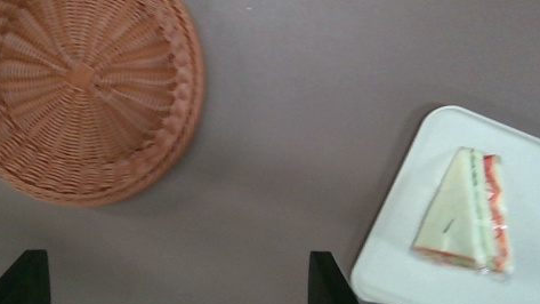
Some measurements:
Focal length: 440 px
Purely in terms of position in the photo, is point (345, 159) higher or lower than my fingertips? Point (345, 159) is higher in the photo.
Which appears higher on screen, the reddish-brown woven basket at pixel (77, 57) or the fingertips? In the shot, the reddish-brown woven basket at pixel (77, 57) appears higher than the fingertips.
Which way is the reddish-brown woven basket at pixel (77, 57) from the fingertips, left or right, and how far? Roughly 150 mm to the left for the reddish-brown woven basket.
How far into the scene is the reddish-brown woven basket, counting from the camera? Looks like 526 mm.
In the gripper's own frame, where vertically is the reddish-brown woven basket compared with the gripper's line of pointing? 60 mm up relative to the gripper axis.
